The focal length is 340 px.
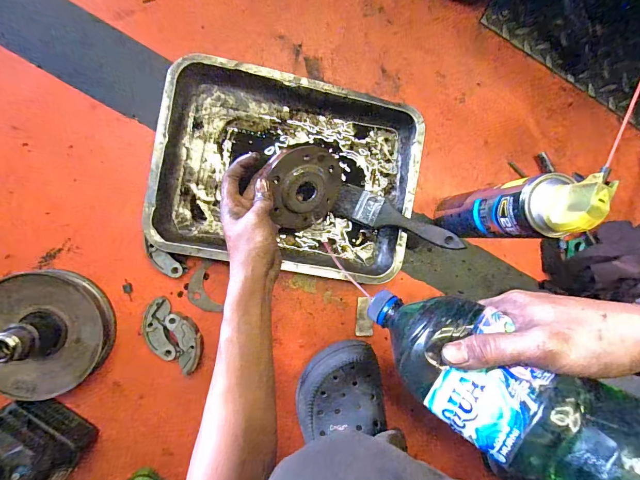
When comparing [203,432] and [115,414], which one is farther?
[115,414]

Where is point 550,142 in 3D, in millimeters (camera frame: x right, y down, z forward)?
(364, -154, 532)

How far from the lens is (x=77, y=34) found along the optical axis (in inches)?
18.12

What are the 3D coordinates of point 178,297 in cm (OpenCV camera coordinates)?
(-20.1, 8.1, 48.0)

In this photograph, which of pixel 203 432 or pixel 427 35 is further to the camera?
pixel 427 35

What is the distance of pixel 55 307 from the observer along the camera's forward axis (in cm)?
43.9

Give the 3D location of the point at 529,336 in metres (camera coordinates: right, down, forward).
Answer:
(0.141, 0.065, 0.227)

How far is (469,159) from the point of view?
51.9cm

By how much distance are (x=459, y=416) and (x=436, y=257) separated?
1.012ft

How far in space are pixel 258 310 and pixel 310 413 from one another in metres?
0.199

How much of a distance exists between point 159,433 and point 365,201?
17.67 inches

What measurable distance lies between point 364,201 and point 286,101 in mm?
180

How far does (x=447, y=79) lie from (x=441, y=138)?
8.8cm

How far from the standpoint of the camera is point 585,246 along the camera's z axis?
0.519 metres

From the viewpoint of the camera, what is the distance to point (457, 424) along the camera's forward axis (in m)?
0.246

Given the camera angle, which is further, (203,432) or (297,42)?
(297,42)

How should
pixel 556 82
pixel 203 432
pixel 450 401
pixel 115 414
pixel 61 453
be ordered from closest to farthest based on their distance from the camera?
1. pixel 450 401
2. pixel 203 432
3. pixel 61 453
4. pixel 115 414
5. pixel 556 82

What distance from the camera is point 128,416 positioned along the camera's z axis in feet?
1.575

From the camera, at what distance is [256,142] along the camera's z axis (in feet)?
1.584

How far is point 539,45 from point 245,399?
639 mm

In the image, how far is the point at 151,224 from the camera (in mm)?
437

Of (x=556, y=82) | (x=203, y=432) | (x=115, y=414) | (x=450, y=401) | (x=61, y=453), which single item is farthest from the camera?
(x=556, y=82)

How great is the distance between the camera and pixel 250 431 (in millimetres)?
328
